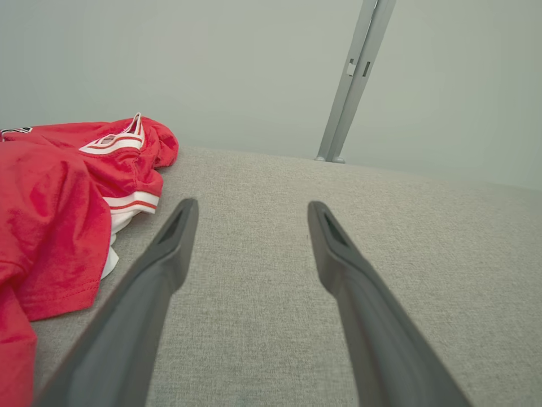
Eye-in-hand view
(1) Camera-to-spot at (340, 287) range? Tell me briefly.
Solution: It's roughly 7.8 centimeters from the lens.
(2) How much larger is the depth of the spot at (70, 51) than that of the spot at (13, 164)? Tell me briefly.
Solution: The spot at (70, 51) is 35.2 centimeters farther back.
(3) Distance of the spot at (40, 56) from the lens? Tell me briefly.
Solution: Estimated at 52.3 centimeters.
